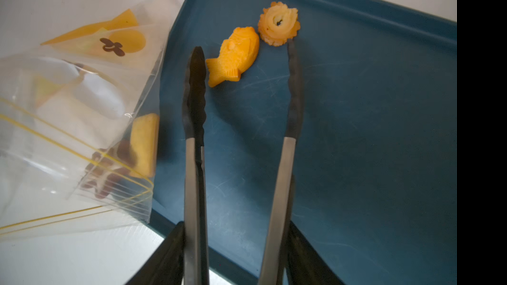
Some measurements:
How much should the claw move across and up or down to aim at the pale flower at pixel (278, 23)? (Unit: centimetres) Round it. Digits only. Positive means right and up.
(+4, +11)
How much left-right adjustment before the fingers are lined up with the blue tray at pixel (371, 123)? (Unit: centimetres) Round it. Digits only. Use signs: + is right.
+12
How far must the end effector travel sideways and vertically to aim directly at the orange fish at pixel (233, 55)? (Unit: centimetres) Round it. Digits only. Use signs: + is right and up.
(+0, +9)
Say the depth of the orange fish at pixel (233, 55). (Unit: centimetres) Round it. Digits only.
15
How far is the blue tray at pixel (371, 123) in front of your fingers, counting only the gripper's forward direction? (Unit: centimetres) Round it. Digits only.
7
